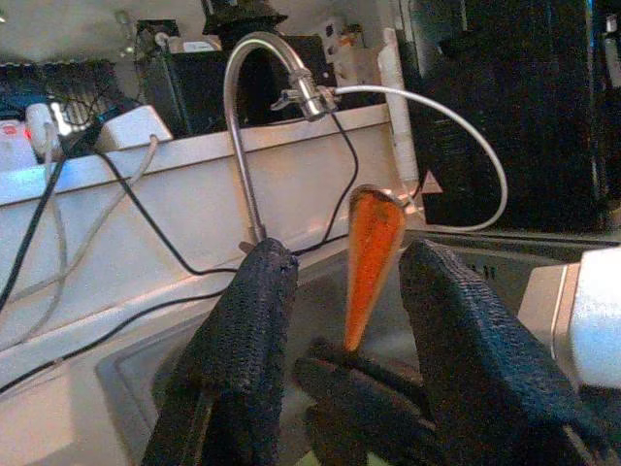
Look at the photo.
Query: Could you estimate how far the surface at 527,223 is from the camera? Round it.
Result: roughly 58 cm
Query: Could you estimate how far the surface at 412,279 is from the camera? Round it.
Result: roughly 10 cm
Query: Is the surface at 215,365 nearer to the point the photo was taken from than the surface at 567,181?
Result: yes
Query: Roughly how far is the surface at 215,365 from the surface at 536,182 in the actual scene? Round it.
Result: roughly 59 cm
